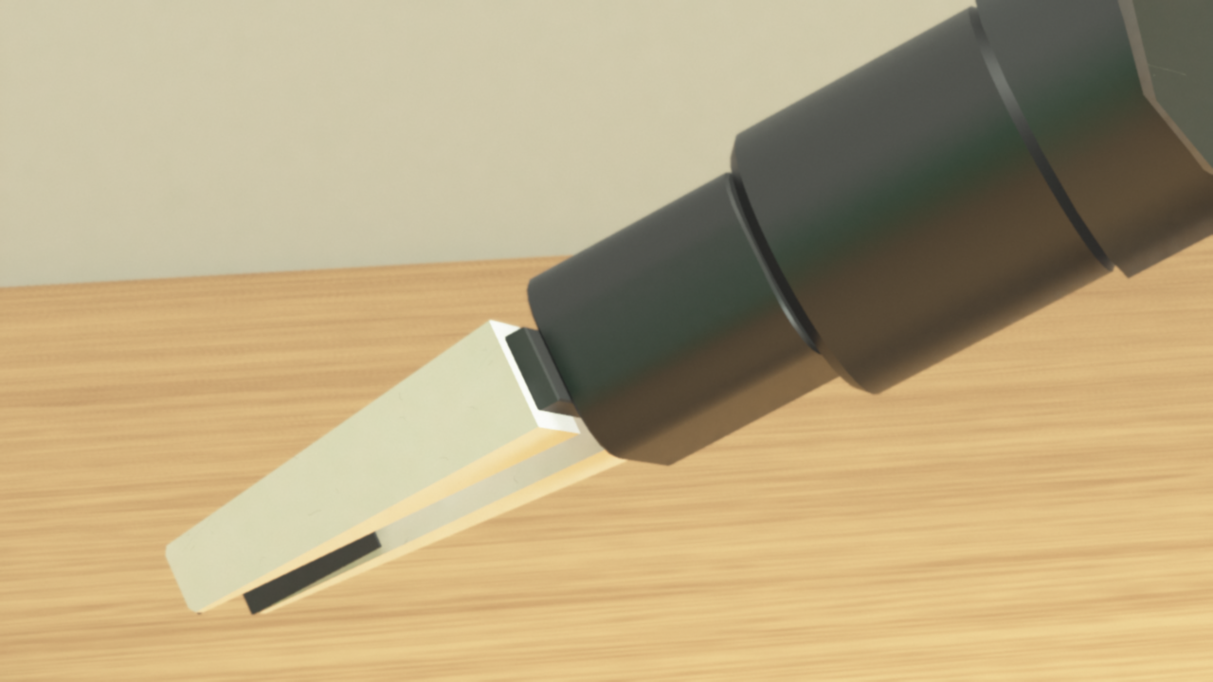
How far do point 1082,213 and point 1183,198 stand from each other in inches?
0.90

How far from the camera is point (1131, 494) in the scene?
97.40 inches

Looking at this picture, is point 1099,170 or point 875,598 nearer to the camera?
point 1099,170

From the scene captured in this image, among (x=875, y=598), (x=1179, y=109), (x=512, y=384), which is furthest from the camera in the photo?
(x=875, y=598)

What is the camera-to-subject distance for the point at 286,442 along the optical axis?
2.856m

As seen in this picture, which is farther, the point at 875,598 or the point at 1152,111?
the point at 875,598

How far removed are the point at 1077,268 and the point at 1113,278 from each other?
117.39 inches

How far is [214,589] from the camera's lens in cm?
89.4

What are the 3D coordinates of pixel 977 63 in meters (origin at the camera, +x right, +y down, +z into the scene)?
(0.084, -0.062, 0.838)

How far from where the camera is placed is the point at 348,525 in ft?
2.866

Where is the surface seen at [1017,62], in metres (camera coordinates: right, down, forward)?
(0.092, -0.062, 0.830)

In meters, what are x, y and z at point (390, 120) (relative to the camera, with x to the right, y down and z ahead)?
(-0.243, -0.249, 4.204)

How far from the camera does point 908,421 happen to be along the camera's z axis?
285.1 cm

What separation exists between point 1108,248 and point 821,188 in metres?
0.066

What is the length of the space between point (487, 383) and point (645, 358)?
3.7cm

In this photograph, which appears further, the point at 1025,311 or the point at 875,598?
the point at 875,598

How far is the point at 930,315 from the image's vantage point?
848 mm

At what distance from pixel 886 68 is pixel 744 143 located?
0.038 m

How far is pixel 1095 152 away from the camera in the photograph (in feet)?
2.709

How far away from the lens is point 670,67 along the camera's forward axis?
4.265m

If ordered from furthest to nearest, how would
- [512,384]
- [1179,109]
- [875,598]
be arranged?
[875,598] > [512,384] > [1179,109]

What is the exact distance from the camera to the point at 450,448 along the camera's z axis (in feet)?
2.817

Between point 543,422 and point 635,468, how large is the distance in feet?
5.961
